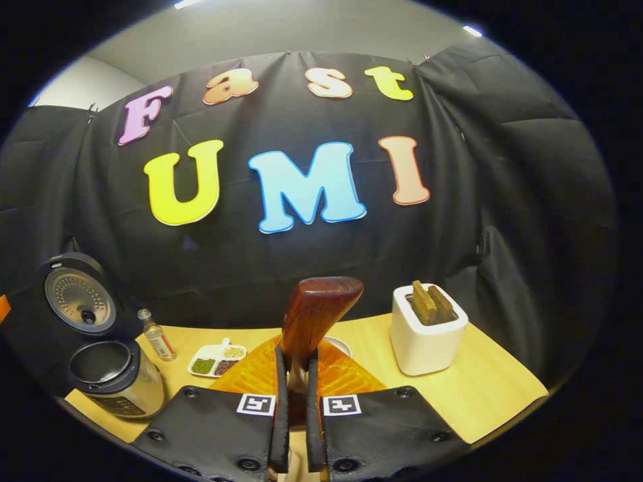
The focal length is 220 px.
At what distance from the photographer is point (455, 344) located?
0.305 meters

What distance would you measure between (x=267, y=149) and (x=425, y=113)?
2.564ft

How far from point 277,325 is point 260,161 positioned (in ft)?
2.270

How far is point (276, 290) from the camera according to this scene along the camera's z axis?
740 mm

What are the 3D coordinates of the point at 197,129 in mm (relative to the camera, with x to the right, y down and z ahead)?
(-468, -507, 636)

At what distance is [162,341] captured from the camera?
42.3 centimetres

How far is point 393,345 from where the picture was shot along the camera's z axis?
46.2 centimetres

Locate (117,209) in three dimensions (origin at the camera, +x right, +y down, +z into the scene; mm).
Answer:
(-844, -159, 586)

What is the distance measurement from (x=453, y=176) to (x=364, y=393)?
3.197ft

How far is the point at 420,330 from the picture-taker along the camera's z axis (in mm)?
327

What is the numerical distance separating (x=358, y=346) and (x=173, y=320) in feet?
2.407

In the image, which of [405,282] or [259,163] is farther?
[405,282]

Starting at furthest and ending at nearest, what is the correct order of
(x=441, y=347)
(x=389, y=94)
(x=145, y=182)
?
(x=389, y=94) → (x=145, y=182) → (x=441, y=347)

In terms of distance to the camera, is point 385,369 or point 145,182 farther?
point 145,182

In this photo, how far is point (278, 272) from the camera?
73.4 cm

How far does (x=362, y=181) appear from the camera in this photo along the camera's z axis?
29.50 inches

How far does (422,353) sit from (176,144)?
41.77 inches

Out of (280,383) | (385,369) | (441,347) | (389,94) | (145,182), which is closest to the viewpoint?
(280,383)

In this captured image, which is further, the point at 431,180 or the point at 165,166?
the point at 431,180

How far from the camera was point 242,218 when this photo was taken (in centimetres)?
69.7

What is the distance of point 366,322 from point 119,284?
102.2 cm

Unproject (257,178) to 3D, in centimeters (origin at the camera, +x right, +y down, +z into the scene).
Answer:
(-21.6, -24.8, 69.3)

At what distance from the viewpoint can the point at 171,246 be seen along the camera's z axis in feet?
2.141
